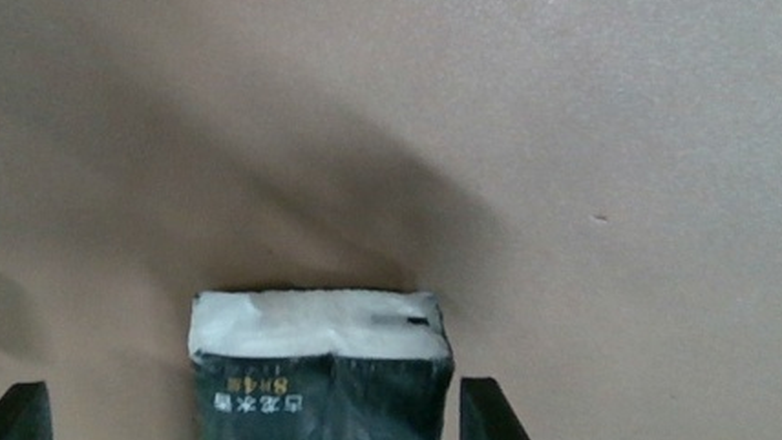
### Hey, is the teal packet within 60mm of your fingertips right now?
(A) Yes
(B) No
(A) Yes

